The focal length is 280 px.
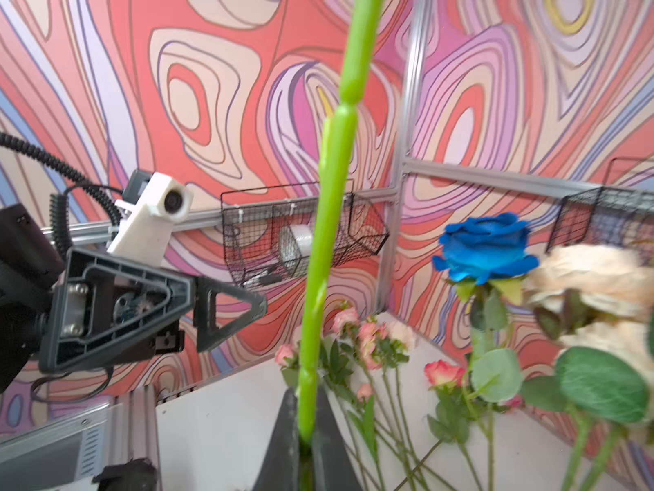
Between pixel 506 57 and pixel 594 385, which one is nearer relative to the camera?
pixel 594 385

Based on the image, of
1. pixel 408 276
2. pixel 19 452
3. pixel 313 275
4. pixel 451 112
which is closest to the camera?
pixel 313 275

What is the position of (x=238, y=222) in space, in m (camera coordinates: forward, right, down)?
(0.592, -0.199, -0.048)

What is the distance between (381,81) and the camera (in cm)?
73.7

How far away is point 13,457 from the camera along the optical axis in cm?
45.1

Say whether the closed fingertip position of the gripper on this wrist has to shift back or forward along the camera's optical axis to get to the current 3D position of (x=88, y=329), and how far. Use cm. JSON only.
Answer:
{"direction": "forward", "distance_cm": 5.1}

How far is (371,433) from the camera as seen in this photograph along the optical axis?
1.780 ft

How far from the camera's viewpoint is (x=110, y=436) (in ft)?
1.652

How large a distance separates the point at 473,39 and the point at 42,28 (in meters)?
0.820

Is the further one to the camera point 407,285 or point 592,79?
point 407,285

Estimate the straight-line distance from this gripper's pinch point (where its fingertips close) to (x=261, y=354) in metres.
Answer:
0.749

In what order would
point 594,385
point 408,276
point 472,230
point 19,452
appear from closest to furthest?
point 594,385, point 472,230, point 19,452, point 408,276

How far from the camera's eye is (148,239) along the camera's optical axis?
21.7 cm

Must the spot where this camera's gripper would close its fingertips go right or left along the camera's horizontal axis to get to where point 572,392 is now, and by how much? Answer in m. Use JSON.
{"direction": "right", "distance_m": 0.152}

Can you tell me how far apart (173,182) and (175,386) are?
635 millimetres

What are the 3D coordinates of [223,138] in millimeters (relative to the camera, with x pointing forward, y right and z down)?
(554, -219, -209)

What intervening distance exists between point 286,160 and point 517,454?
72.9 centimetres

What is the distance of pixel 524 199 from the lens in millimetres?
636

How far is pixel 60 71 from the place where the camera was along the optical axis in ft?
1.266

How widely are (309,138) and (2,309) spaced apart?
59.6cm

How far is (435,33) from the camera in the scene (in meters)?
0.726

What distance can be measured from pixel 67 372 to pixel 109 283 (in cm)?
4.9

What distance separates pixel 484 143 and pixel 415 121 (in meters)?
0.205

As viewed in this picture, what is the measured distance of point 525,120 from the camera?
24.14 inches

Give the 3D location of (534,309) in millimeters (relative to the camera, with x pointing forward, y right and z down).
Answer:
(218, 151, 44)

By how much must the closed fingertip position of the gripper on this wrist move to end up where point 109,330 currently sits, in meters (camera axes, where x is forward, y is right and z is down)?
(0.048, -0.111, -0.006)

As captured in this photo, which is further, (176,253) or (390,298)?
(390,298)
